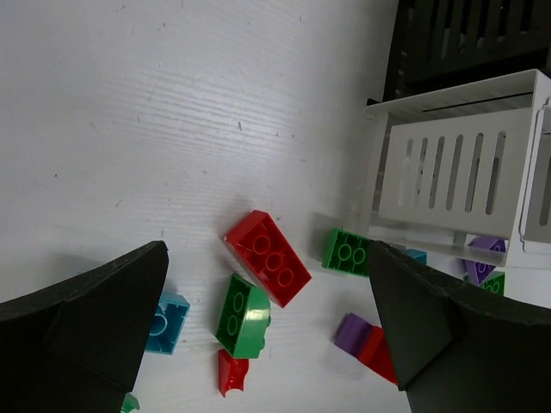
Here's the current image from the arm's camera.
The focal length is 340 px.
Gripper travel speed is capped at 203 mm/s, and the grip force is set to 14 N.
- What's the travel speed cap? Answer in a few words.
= 203 mm/s
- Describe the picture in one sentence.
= Colourful toy bricks are scattered on a pale surface near a white slotted basket and a black one, with dark gripper fingers at the lower edges.
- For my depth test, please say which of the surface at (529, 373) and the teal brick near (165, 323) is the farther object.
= teal brick near (165, 323)
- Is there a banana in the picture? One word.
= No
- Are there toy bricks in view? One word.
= Yes
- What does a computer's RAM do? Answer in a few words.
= Temporarily stores data in use
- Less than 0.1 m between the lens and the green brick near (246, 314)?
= No
